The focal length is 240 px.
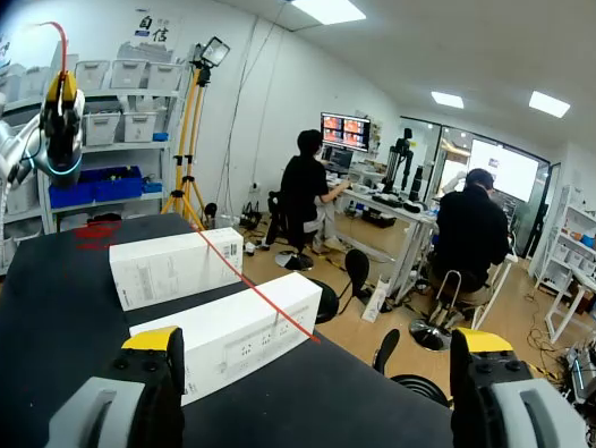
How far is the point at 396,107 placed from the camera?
198.14 inches

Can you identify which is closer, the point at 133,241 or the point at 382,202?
the point at 133,241

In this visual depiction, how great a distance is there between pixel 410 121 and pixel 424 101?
3.565 feet

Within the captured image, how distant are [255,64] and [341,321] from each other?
9.353ft

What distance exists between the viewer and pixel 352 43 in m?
2.53

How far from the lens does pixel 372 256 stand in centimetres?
255.7

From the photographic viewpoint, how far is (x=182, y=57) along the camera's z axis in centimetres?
176.9

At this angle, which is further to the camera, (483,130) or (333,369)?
(483,130)

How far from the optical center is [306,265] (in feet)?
7.17

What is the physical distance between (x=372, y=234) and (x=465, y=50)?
9.423ft

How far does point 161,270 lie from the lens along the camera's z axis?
38.3 centimetres

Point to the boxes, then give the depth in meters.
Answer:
(227, 335), 0.245 meters

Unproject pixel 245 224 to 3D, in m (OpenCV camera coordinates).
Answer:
(-0.622, -0.001, 2.773)

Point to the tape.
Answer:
[254,287]

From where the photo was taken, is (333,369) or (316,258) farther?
(316,258)

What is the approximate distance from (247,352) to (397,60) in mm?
3782

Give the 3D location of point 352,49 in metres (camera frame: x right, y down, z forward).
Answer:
(0.732, -2.534, 2.714)

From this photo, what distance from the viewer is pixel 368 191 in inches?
75.88

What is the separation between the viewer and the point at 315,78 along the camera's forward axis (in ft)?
10.16
